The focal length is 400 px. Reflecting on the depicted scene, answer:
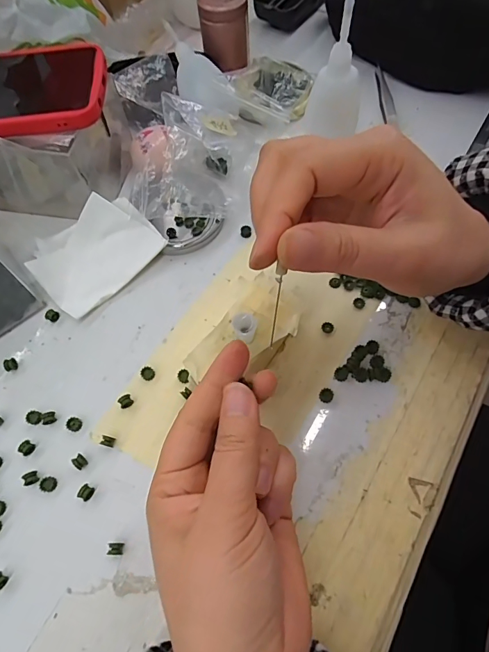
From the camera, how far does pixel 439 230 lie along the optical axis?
16.7cm

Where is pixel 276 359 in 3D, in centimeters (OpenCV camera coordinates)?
(2.2, 2.3, 27.1)

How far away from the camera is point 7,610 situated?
217mm

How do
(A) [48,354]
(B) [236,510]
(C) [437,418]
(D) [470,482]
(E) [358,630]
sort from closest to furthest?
(B) [236,510] → (E) [358,630] → (C) [437,418] → (A) [48,354] → (D) [470,482]

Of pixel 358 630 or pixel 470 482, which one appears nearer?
pixel 358 630

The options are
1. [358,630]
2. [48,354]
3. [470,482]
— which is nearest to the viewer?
[358,630]

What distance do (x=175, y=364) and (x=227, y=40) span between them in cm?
30.9

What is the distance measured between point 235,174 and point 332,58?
0.361 ft

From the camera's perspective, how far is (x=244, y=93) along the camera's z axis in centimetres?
33.5

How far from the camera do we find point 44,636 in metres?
0.21

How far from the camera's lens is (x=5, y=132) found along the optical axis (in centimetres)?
27.0

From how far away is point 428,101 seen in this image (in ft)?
1.23

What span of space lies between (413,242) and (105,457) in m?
0.21

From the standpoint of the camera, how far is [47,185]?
304mm

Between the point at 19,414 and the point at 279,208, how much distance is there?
221 mm

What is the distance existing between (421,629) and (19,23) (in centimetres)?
62.9

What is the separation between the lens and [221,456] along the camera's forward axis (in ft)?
0.55

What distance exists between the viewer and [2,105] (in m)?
0.35

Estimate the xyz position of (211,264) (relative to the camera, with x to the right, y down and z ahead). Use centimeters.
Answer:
(-2.5, -4.7, 30.8)

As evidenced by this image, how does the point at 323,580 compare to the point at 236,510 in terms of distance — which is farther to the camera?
the point at 323,580

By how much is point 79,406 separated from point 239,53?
0.35 metres

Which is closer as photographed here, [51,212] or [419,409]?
[419,409]

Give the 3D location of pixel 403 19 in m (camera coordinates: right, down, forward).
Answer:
(0.136, -0.261, 0.341)
